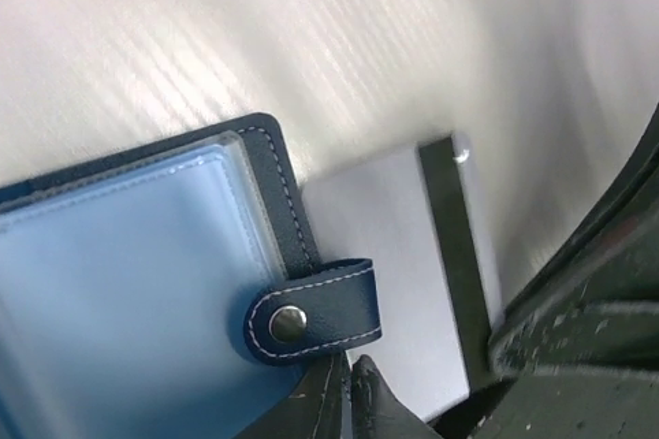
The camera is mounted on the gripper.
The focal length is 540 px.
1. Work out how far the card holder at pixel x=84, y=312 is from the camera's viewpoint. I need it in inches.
That's 4.4 inches.
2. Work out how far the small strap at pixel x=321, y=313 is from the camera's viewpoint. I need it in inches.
That's 5.2 inches.
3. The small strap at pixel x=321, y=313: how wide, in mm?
20 millimeters
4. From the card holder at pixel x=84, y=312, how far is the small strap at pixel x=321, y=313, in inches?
2.1 inches or so.
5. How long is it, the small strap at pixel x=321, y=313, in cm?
3.5 centimeters, roughly.
